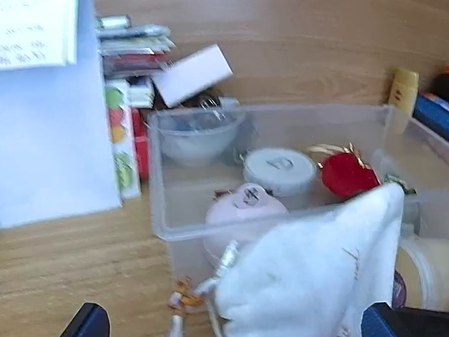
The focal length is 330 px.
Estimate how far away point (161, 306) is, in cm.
20.3
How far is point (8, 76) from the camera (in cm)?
18.0
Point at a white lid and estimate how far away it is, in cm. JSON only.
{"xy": [285, 172], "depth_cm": 27.6}
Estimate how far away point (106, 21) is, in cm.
24.4
